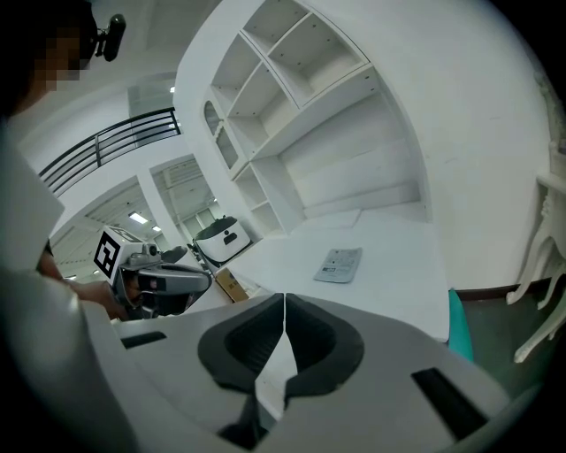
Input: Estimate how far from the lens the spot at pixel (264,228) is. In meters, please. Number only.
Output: 1.035
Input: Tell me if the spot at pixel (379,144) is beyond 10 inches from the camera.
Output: yes
